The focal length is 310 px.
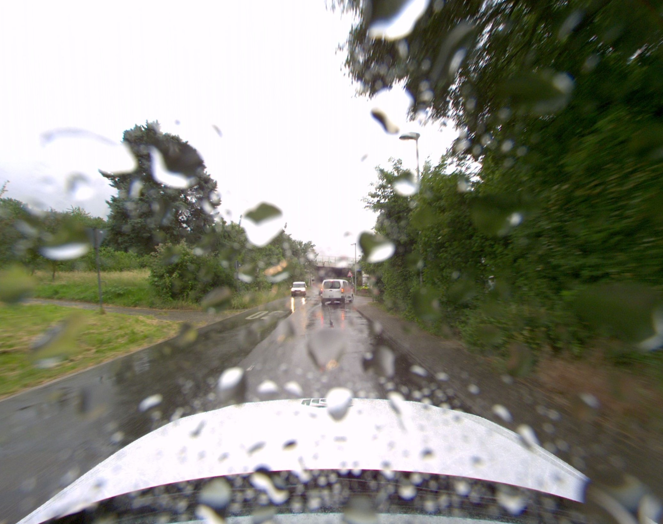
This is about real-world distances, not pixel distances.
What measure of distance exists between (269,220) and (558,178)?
2238 inches

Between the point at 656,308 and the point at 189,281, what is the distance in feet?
61.2

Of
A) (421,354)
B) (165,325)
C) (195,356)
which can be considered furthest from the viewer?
(195,356)

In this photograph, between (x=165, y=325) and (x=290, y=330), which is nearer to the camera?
(x=290, y=330)

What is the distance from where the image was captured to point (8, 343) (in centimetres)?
612

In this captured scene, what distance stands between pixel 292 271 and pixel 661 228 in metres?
62.4

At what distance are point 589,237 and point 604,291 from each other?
0.67 m

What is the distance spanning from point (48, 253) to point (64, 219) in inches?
117

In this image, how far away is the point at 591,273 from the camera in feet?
13.2

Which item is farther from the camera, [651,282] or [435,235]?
[435,235]

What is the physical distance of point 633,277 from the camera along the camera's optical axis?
3488 millimetres

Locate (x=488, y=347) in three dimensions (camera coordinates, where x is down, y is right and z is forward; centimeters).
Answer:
(140, 259, 513)

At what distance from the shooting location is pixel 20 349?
5.92m

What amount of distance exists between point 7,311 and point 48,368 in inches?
282

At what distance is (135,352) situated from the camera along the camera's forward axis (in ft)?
23.5

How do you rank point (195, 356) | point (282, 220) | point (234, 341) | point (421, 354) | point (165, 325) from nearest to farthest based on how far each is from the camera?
point (421, 354)
point (234, 341)
point (165, 325)
point (195, 356)
point (282, 220)

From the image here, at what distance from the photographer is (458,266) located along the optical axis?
762cm

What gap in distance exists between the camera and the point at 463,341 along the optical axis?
20.7ft

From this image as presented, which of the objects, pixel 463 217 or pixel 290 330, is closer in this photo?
pixel 463 217

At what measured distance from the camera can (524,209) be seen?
4.72m

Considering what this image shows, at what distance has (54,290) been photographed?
17.0 metres

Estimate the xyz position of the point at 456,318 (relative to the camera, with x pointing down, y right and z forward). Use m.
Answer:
(1.31, 2.90, 7.21)

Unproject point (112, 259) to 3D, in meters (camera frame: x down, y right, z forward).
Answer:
(-0.27, -32.27, 44.66)
